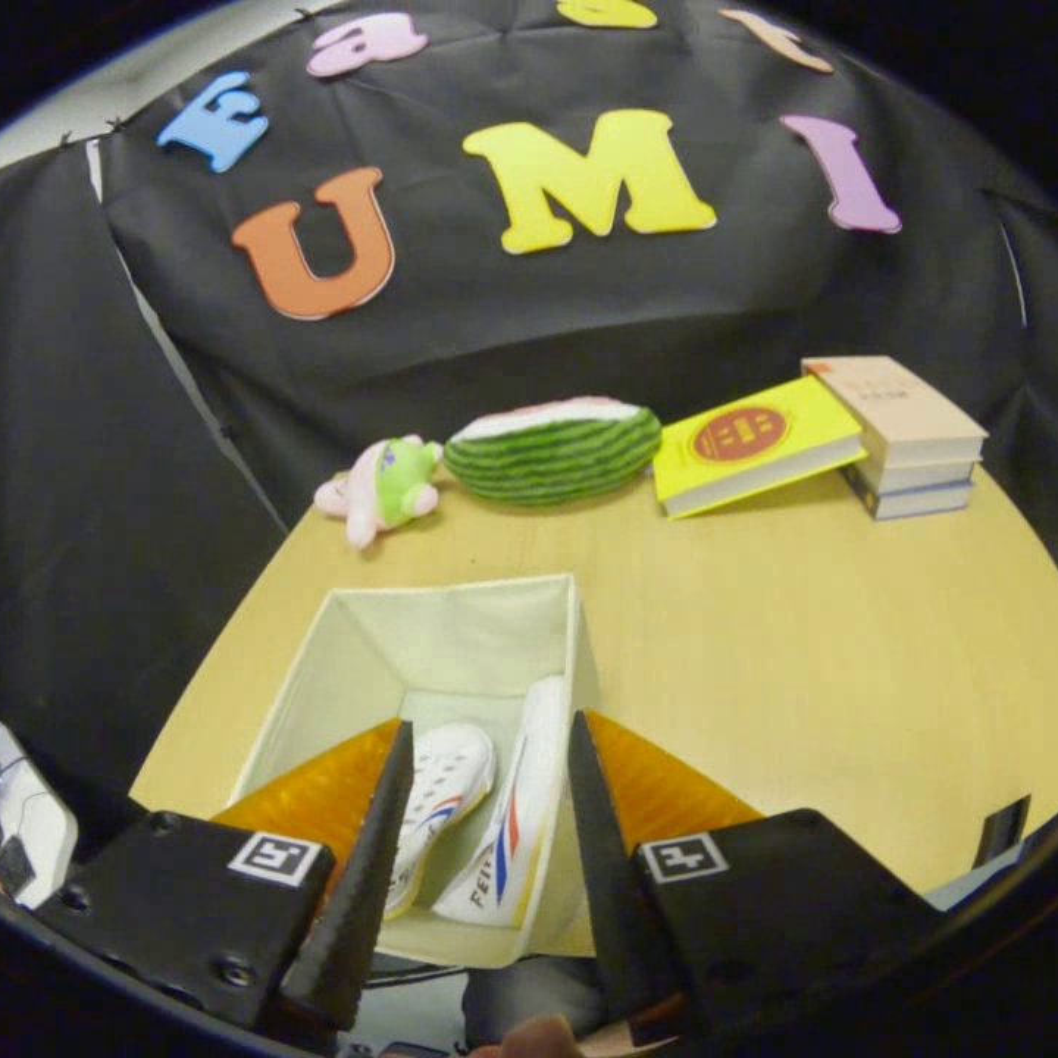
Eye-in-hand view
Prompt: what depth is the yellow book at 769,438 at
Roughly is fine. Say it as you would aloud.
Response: Five hundred twenty-eight millimetres.

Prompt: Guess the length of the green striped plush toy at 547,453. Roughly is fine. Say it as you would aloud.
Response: Two hundred ninety-nine millimetres.

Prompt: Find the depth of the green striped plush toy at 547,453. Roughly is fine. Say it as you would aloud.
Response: Six hundred millimetres.

